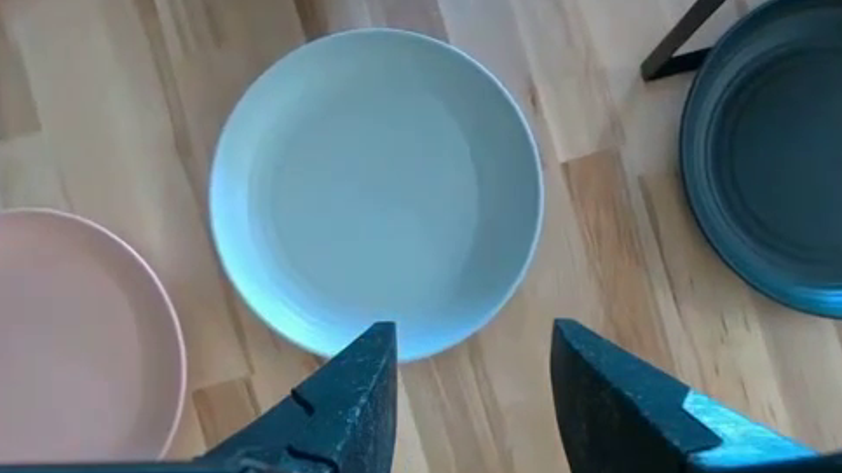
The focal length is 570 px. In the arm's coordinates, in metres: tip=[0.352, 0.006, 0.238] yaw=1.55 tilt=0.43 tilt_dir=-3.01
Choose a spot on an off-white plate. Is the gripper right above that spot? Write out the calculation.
Off-white plate: at (377, 192)
Spot straight below the gripper: (470, 303)
Error right in the picture ≈ -0.058 m
Error up in the picture ≈ 0.069 m
Picture right, in the arm's axes = (cos(yaw), sin(yaw)) = (cos(1.55), sin(1.55)) = (0.021, 1.000)
Picture up, in the arm's axes = (-sin(yaw), cos(yaw)) = (-1.000, 0.021)
Move = error right × picture right + error up × picture up = -0.058 × (0.021, 1.000) + 0.069 × (-1.000, 0.021) = (-0.070, -0.057) m
New position = tip + move = (0.352, 0.006) + (-0.070, -0.057) = (0.282, -0.051) m
Distance to move = √((-0.070)² + (-0.057)²) = 0.090 m
Lined up (within 0.02 m)? 0.090 ≥ 0.02, so no
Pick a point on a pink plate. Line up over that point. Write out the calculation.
Pink plate: at (23, 339)
Spot straight below the gripper: (470, 303)
Error right in the picture ≈ -0.289 m
Error up in the picture ≈ -0.025 m
Picture right, in the arm's axes = (cos(yaw), sin(yaw)) = (cos(1.55), sin(1.55)) = (0.021, 1.000)
Picture up, in the arm's axes = (-sin(yaw), cos(yaw)) = (-1.000, 0.021)
Move = error right × picture right + error up × picture up = -0.289 × (0.021, 1.000) + (-0.025) × (-1.000, 0.021) = (0.019, -0.290) m
New position = tip + move = (0.352, 0.006) + (0.019, -0.290) = (0.371, -0.284) m
Distance to move = √(0.019² + (-0.290)²) = 0.291 m
Lined up before the move (within 0.02 m)? 0.291 ≥ 0.02, so no
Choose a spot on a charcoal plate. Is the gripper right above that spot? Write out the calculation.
Charcoal plate: at (830, 147)
Spot straight below the gripper: (470, 303)
Error right in the picture ≈ 0.222 m
Error up in the picture ≈ 0.096 m
Picture right, in the arm's axes = (cos(yaw), sin(yaw)) = (cos(1.55), sin(1.55)) = (0.021, 1.000)
Picture up, in the arm's axes = (-sin(yaw), cos(yaw)) = (-1.000, 0.021)
Move = error right × picture right + error up × picture up = 0.222 × (0.021, 1.000) + 0.096 × (-1.000, 0.021) = (-0.091, 0.224) m
New position = tip + move = (0.352, 0.006) + (-0.091, 0.224) = (0.261, 0.230) m
Distance to move = √((-0.091)² + 0.224²) = 0.242 m
Lined up (within 0.02 m)? 0.242 ≥ 0.02, so no
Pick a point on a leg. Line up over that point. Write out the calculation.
Leg: at (708, 6)
Spot straight below the gripper: (470, 303)
Error right in the picture ≈ 0.112 m
Error up in the picture ≈ 0.142 m
Picture right, in the arm's axes = (cos(yaw), sin(yaw)) = (cos(1.55), sin(1.55)) = (0.021, 1.000)
Picture up, in the arm's axes = (-sin(yaw), cos(yaw)) = (-1.000, 0.021)
Move = error right × picture right + error up × picture up = 0.112 × (0.021, 1.000) + 0.142 × (-1.000, 0.021) = (-0.140, 0.115) m
New position = tip + move = (0.352, 0.006) + (-0.140, 0.115) = (0.212, 0.121) m
Distance to move = √((-0.140)² + 0.115²) = 0.181 m
Lined up before the move (within 0.02 m)? 0.181 ≥ 0.02, so no
